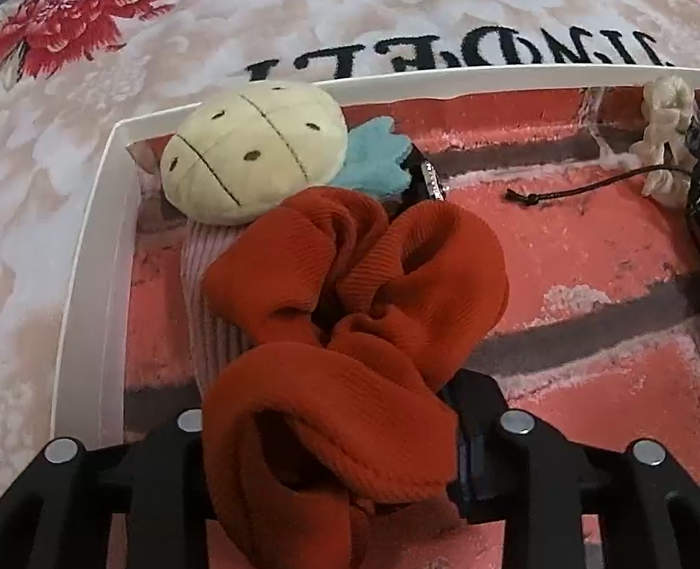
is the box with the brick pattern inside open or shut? open at the top
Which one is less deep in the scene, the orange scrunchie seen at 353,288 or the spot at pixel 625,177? The orange scrunchie seen at 353,288
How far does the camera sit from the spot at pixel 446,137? Around 173 millimetres
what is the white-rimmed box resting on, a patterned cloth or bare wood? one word cloth
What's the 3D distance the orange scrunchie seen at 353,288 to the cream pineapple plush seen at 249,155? Around 47 millimetres
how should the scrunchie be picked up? gently pinch a fold of fabric and lift
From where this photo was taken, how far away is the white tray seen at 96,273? Around 129 millimetres
